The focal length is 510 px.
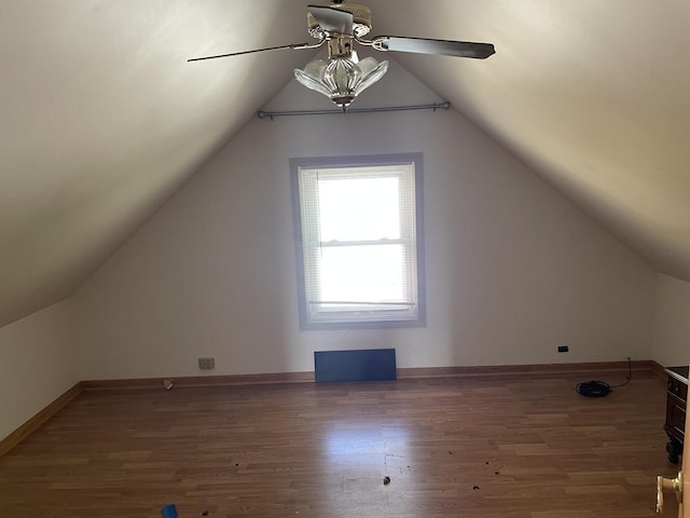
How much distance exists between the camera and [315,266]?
4.33 meters

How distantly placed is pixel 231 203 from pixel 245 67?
1.59m

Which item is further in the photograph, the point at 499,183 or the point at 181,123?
the point at 499,183

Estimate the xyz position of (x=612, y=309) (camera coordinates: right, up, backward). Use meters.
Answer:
(2.26, -0.42, -4.28)

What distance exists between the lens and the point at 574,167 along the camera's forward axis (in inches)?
118

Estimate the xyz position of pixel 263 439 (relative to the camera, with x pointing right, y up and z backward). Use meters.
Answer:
(-0.57, -1.26, -3.54)

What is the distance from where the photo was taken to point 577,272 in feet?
13.9

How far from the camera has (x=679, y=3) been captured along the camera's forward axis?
1.06 m

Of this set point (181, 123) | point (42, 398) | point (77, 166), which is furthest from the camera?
point (42, 398)

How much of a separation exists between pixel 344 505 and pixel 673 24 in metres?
2.62

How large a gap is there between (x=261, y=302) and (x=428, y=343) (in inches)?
58.4

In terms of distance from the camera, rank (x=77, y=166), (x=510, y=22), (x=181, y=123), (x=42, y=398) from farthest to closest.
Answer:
(x=42, y=398) → (x=181, y=123) → (x=77, y=166) → (x=510, y=22)

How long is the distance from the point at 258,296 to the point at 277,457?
4.77 ft

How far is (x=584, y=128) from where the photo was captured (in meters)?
2.23

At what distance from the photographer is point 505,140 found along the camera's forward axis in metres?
3.78

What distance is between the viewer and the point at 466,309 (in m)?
4.32

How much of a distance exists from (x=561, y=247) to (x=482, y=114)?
1418 millimetres

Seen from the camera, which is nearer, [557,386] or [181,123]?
[181,123]

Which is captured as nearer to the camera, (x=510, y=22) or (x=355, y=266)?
(x=510, y=22)

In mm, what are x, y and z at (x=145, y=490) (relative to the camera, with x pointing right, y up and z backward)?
(-1193, -1379, -3029)

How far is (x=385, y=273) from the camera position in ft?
14.3

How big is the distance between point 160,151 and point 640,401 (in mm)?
3814

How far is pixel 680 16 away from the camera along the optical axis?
1.11m
